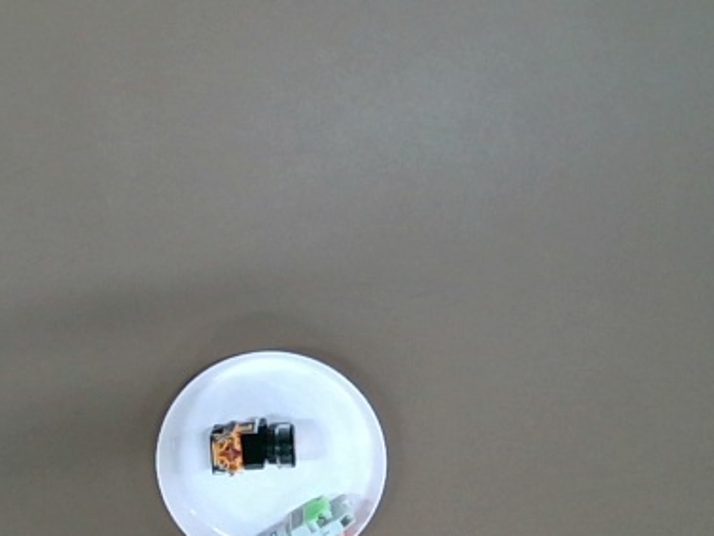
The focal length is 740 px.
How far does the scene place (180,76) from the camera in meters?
0.556

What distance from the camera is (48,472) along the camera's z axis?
577 mm

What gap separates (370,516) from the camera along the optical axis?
1.946ft

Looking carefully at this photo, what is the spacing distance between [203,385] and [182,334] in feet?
0.145

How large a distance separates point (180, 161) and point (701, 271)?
16.51 inches

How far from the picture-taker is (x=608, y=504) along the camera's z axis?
2.049ft

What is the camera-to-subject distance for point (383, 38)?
56.8cm

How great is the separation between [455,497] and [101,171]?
0.390 metres

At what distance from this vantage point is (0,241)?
55.5 cm

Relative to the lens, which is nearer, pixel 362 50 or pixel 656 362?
pixel 362 50

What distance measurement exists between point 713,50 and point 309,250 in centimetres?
34.2

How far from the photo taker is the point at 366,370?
0.594 meters

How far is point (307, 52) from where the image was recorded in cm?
56.3

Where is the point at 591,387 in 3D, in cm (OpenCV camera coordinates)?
(18.8, 9.7, 61.3)

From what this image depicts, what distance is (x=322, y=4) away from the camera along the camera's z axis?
561 mm

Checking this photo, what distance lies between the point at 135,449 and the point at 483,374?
0.954ft

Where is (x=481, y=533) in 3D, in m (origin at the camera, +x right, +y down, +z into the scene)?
(0.103, 0.221, 0.617)

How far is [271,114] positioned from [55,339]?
24.9cm

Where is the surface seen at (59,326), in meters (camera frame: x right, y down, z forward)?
(-0.239, 0.047, 0.566)

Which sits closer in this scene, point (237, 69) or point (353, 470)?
point (237, 69)

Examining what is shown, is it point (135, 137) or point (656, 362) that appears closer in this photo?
point (135, 137)
